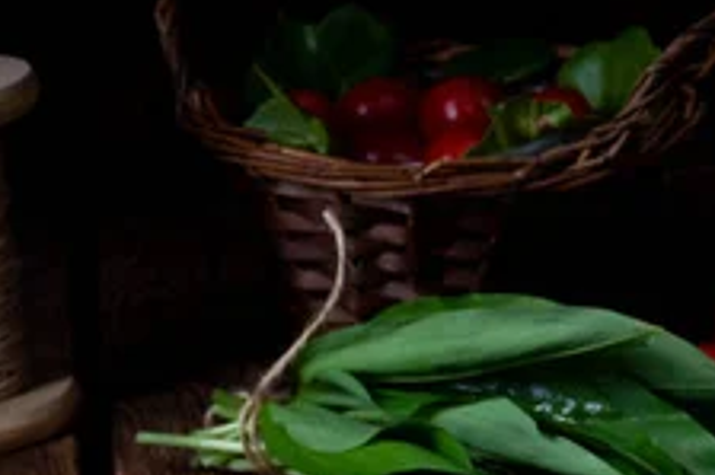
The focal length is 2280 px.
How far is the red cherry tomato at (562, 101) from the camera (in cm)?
237.7
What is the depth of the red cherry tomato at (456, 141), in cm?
238.6
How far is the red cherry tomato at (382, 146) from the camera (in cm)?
246.9
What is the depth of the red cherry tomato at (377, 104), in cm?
249.0
